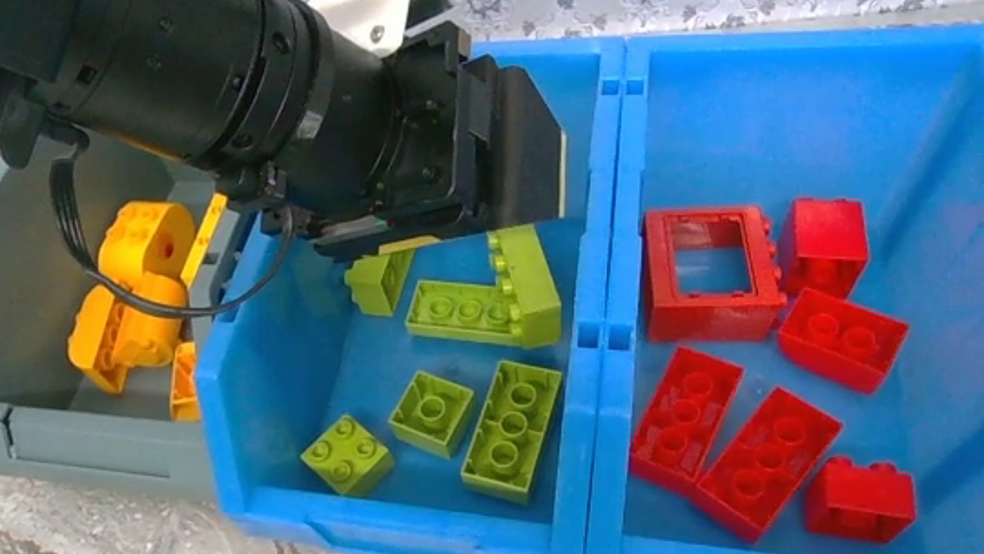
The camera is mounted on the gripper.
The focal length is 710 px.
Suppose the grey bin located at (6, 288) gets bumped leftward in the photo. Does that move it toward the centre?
no

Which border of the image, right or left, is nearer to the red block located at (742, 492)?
right

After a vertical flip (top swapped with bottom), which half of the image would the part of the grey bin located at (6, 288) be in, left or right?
left

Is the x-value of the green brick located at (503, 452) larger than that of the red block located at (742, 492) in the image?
no

